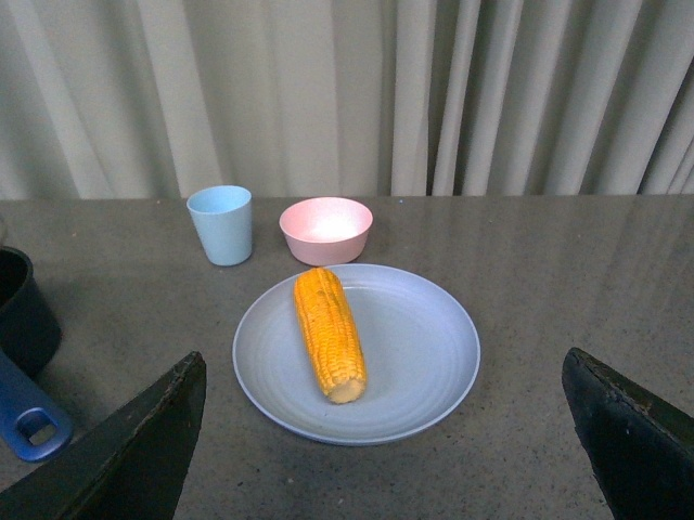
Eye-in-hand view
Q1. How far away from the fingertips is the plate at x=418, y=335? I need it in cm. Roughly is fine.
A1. ~33cm

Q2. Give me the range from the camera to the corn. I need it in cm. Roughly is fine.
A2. ~38cm

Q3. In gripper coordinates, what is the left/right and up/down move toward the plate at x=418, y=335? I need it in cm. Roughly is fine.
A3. right 6cm; down 20cm

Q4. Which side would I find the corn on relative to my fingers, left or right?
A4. left

